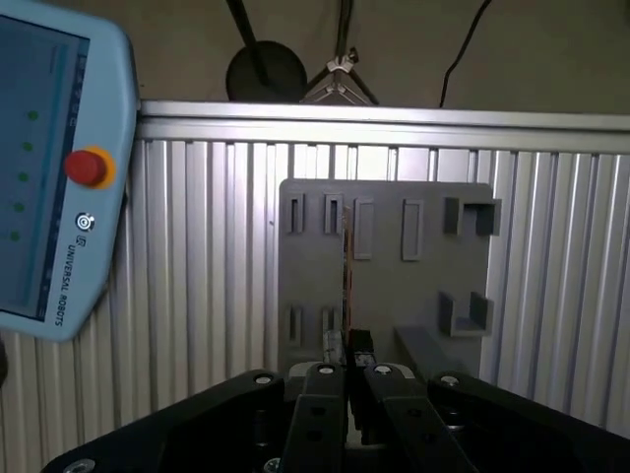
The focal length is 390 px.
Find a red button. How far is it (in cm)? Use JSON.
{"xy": [84, 167], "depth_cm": 32.1}
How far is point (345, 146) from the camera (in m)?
0.377
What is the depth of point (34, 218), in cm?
35.2
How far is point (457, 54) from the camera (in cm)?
109.9
